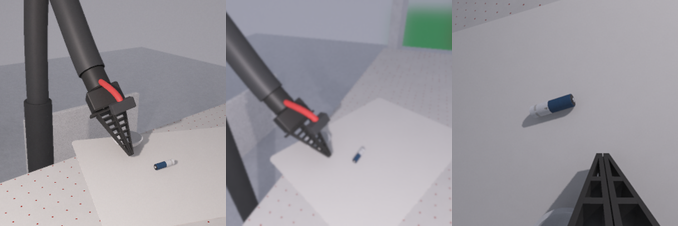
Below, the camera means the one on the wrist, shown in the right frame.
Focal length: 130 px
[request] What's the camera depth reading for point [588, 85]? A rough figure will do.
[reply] 15 centimetres
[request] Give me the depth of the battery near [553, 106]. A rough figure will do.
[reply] 14 centimetres
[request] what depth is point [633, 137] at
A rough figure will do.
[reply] 11 centimetres
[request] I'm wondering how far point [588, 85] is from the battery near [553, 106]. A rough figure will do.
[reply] 5 centimetres
